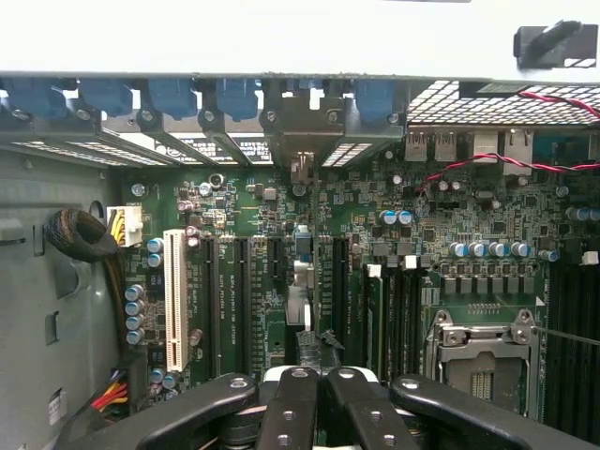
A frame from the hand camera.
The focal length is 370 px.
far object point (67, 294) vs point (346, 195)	point (346, 195)
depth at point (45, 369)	0.169 metres
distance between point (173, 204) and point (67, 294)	0.077 metres
